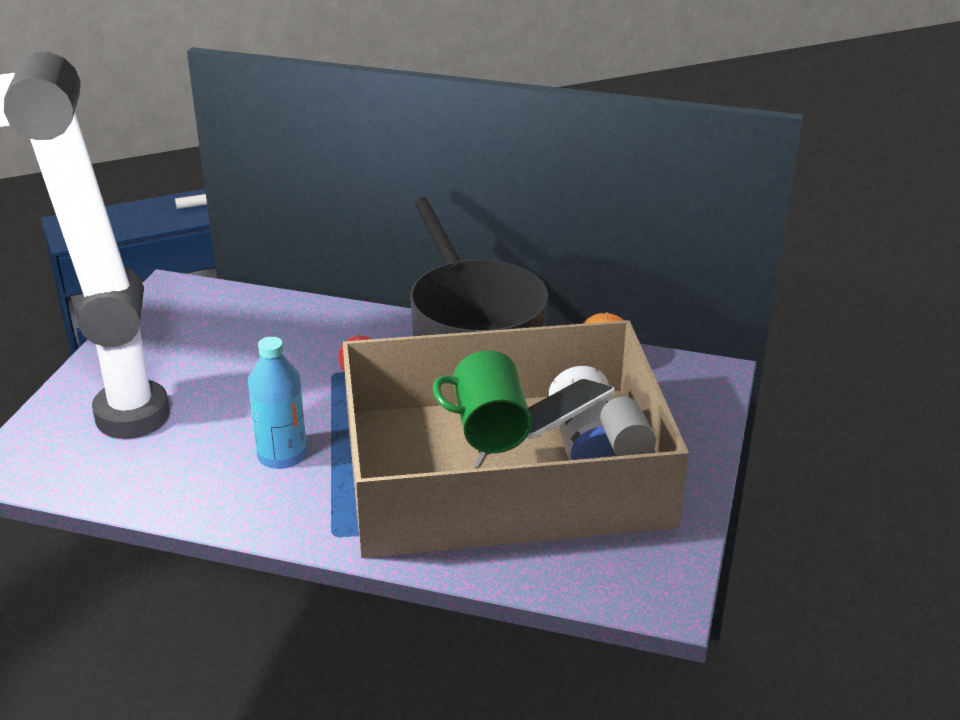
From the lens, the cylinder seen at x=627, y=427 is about 1.52 m away.
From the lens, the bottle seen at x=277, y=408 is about 1.62 m away.
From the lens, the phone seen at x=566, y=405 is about 1.62 m away.
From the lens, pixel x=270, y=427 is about 1.63 m away.
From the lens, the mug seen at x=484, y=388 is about 1.54 m away.
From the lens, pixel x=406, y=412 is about 1.77 m away.
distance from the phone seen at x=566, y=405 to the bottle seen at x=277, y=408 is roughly 0.37 m
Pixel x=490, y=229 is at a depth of 2.15 m.
